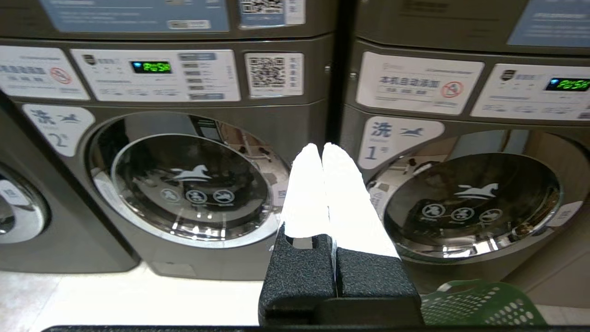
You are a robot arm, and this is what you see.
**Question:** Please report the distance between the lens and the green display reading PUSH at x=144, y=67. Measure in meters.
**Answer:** 0.538

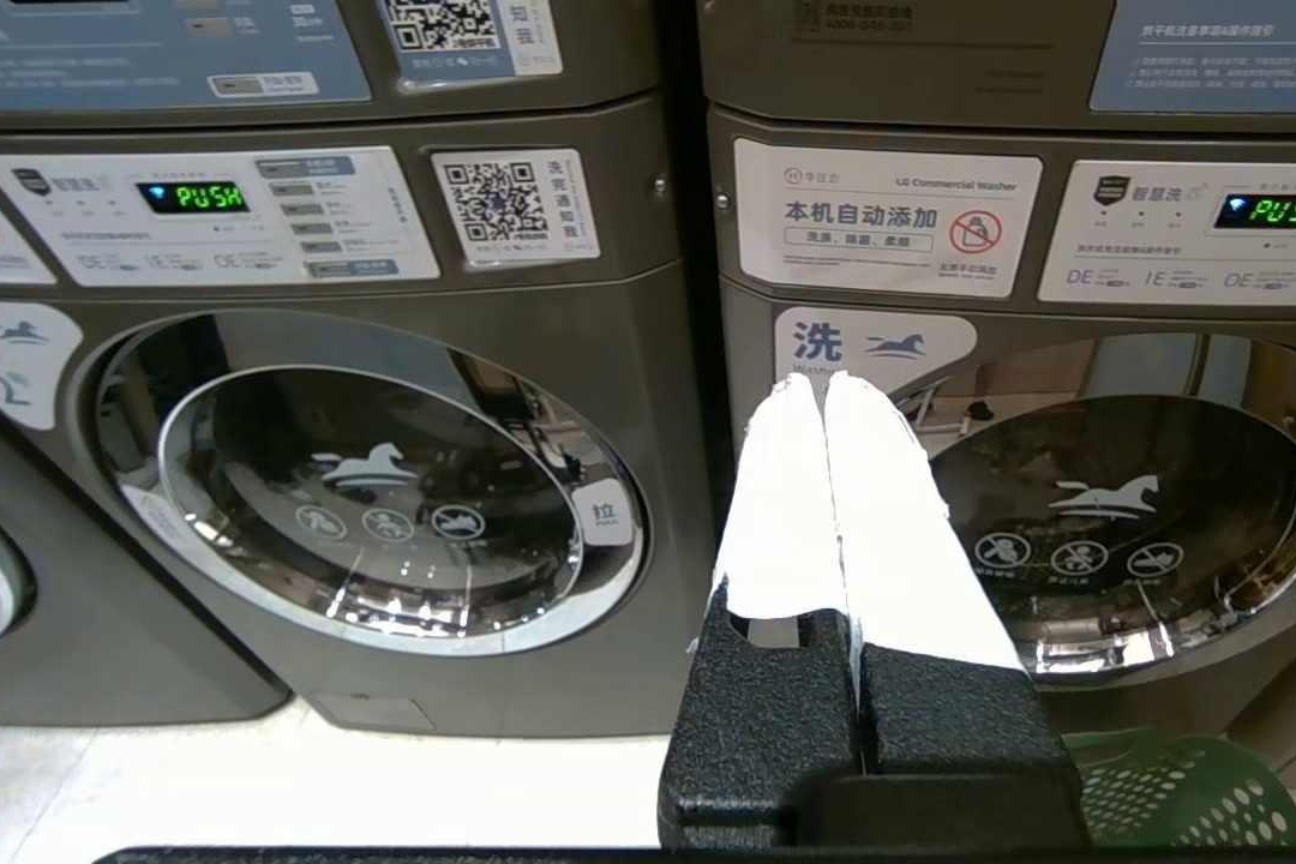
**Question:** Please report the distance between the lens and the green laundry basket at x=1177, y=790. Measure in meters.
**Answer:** 1.024

